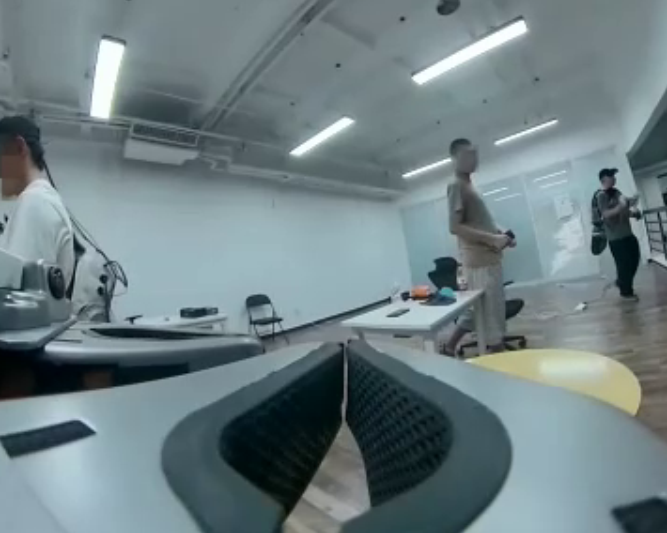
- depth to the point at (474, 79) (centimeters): 368.2
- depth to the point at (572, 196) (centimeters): 455.6
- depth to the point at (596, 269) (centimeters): 440.4
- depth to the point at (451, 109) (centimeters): 475.4
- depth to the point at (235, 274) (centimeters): 462.5
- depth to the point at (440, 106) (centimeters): 456.6
